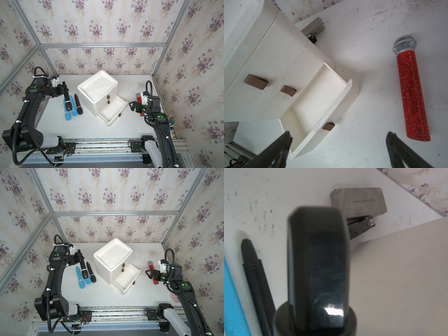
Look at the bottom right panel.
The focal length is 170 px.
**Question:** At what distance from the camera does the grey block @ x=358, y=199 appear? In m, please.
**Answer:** Roughly 0.406 meters.

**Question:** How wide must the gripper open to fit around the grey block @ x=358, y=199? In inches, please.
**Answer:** Roughly 2.6 inches.

